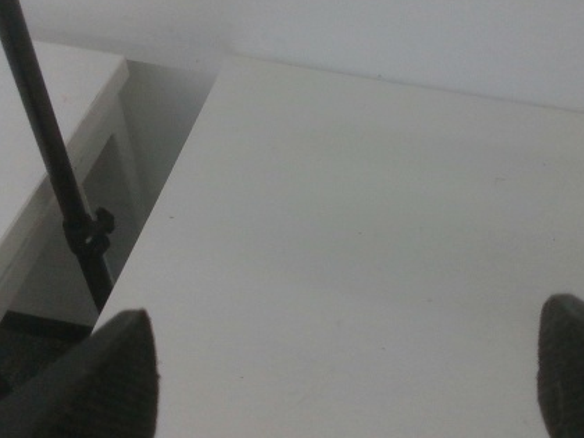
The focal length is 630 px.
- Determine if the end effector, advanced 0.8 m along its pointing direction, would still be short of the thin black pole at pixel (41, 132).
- No.
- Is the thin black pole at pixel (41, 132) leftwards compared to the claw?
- Yes.
